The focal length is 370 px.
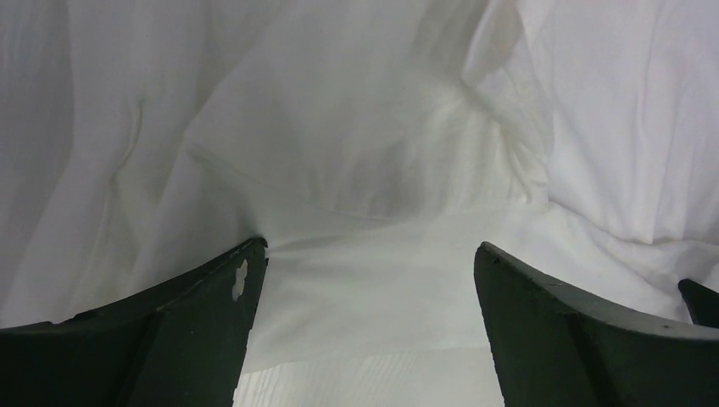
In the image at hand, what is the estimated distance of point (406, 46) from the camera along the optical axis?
151mm

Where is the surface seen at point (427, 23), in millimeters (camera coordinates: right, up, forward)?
(26, 75, 151)

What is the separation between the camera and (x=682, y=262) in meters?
0.365

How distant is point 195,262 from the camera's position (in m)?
0.146

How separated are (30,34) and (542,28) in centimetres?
19.8

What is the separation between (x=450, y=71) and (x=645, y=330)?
12.9 centimetres

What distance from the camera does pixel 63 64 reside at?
0.103m

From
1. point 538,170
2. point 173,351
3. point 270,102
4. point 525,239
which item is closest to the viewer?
point 173,351

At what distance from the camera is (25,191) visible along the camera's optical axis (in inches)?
4.38

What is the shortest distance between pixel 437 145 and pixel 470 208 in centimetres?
4.6

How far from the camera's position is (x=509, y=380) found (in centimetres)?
11.1

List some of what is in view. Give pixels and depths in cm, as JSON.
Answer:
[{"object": "cloth", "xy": [373, 280], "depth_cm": 19.2}]

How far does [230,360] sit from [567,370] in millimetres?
95

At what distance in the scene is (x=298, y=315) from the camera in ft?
0.585

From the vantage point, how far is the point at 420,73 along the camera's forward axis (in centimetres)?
15.8

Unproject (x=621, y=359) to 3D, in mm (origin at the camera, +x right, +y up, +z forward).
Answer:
(43, -26, 61)

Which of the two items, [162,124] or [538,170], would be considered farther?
[538,170]

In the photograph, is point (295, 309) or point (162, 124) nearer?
point (162, 124)
